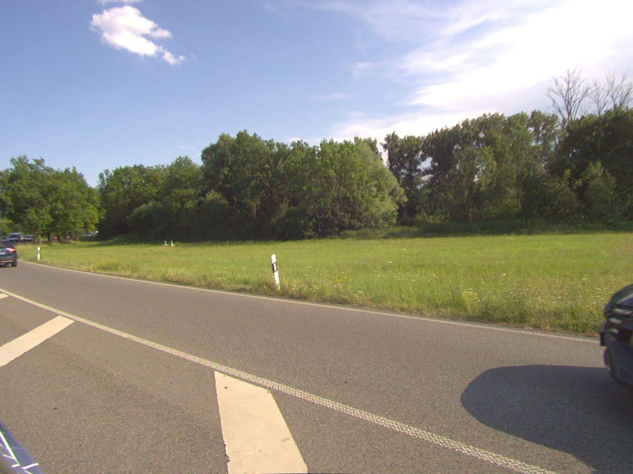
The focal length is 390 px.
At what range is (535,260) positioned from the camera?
14.8m

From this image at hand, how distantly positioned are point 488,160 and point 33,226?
75.4 metres

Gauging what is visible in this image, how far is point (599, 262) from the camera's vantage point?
1323 cm

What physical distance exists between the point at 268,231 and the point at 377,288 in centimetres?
5162

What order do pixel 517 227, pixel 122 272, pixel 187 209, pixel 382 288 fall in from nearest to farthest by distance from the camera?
pixel 382 288
pixel 122 272
pixel 517 227
pixel 187 209

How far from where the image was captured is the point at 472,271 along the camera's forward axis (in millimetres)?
12919

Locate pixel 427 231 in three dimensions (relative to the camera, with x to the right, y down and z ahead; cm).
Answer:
(1277, -66, 4552)

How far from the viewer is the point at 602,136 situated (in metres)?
39.6

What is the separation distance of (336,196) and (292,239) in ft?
28.3

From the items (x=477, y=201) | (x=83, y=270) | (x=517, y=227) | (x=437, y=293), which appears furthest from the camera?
(x=477, y=201)

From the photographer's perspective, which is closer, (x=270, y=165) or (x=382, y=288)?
(x=382, y=288)

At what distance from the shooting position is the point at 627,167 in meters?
39.8

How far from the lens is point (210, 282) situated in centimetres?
1194

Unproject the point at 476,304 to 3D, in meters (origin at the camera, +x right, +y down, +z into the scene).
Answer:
(2.99, 1.24, 7.45)

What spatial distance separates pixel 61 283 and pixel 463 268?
46.1ft

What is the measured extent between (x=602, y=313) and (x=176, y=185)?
7105 cm

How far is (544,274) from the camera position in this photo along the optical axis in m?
11.2

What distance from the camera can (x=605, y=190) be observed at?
36741mm

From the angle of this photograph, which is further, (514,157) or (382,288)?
(514,157)

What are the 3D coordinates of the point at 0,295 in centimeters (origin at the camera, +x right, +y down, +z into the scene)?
(-886, 160, 1098)

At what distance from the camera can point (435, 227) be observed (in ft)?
150

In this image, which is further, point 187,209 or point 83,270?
point 187,209

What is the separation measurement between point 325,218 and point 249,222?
14.3 m
